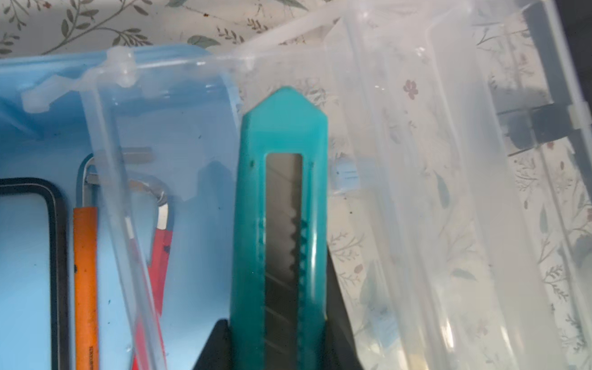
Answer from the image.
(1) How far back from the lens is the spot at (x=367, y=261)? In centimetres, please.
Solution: I'd estimate 25 centimetres.
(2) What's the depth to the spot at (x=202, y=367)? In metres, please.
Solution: 0.07 metres.
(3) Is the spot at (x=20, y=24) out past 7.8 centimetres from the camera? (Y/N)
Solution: Y.
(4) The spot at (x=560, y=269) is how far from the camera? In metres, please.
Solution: The spot at (x=560, y=269) sits about 0.35 metres away.
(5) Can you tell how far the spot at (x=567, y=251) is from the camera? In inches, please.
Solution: It's about 14 inches away.
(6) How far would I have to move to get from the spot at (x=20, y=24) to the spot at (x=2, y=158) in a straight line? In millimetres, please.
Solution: About 76 millimetres apart.
